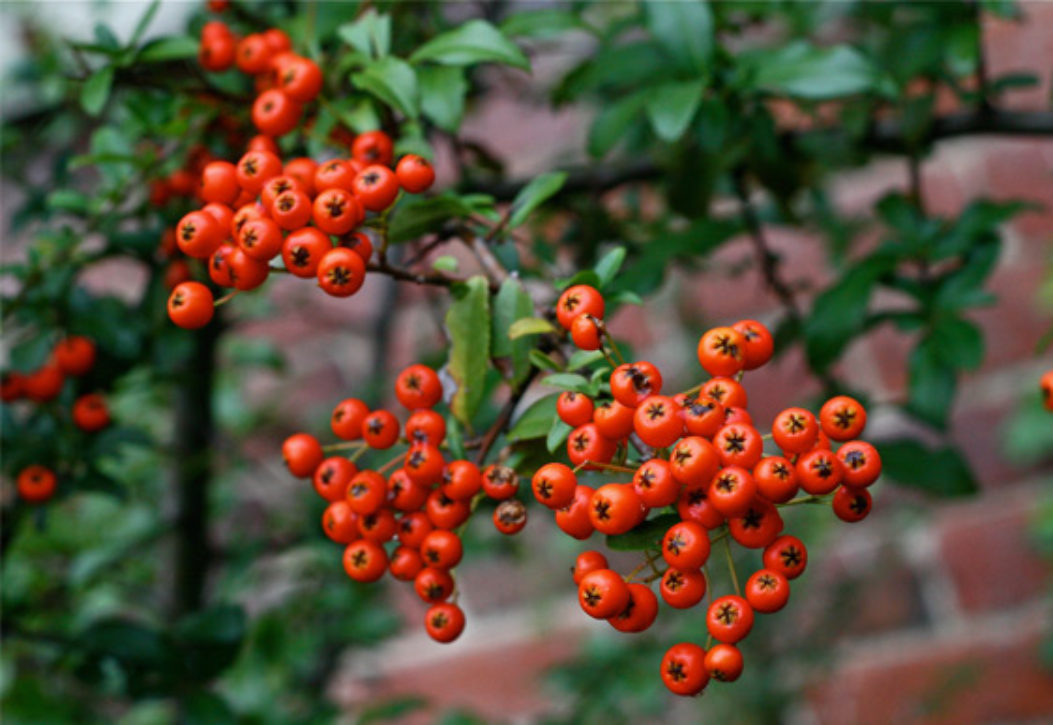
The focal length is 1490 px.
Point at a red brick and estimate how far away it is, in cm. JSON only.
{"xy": [992, 553], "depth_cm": 85.9}
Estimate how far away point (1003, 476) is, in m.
0.861
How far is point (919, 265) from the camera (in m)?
0.542
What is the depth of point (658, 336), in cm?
91.1
